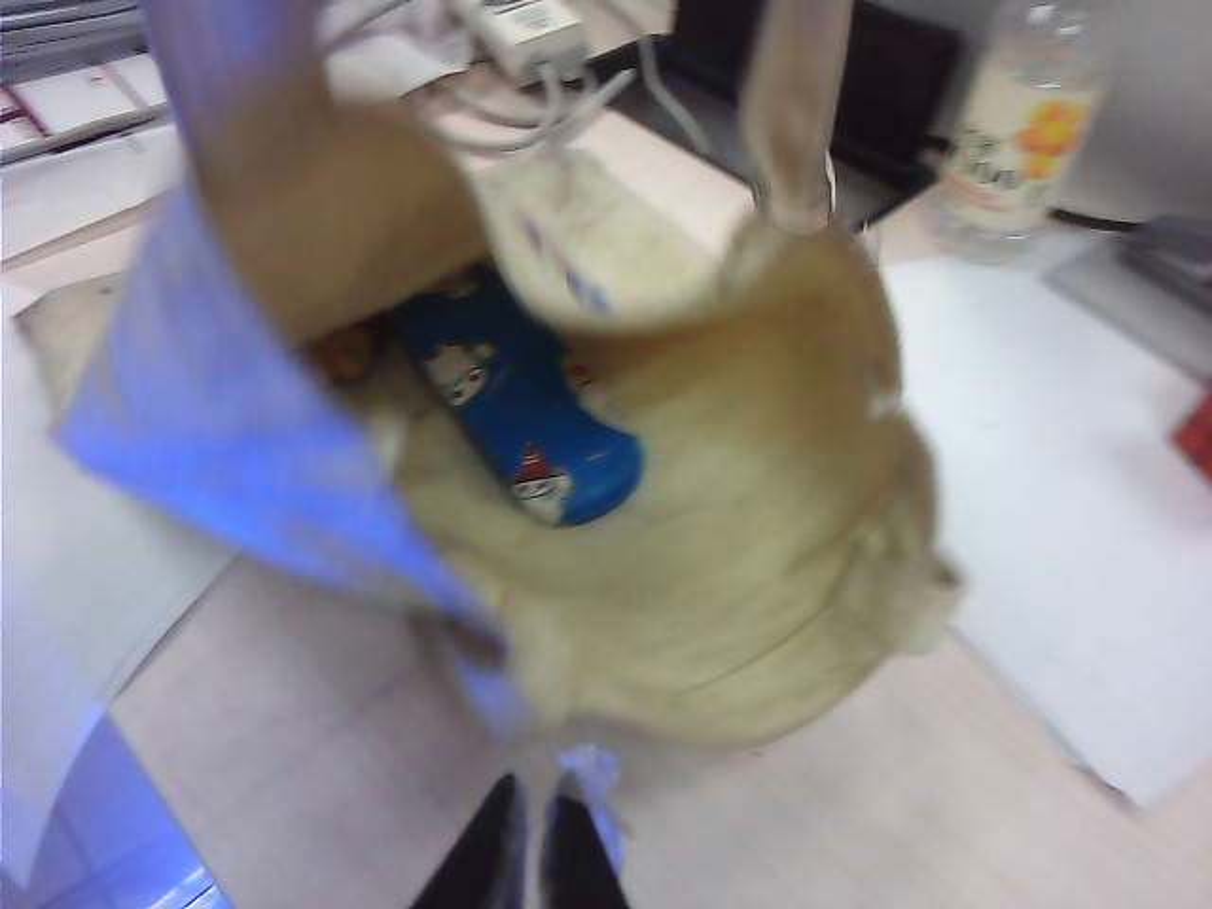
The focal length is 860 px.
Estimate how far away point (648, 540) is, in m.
0.347
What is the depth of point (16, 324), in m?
0.432
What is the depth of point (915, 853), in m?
0.295
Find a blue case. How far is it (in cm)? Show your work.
Location: (570, 468)
Edges: (470, 435), (565, 362)
Size in the image = √((565 - 470)² + (435 - 362)²) = 120 px
Actual size ≈ 5.2 cm
Depth = focal length × actual size / size in the image = 860 × 5.2 / 120 = 37.3 cm
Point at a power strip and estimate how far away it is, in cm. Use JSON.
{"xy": [523, 33], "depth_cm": 58.4}
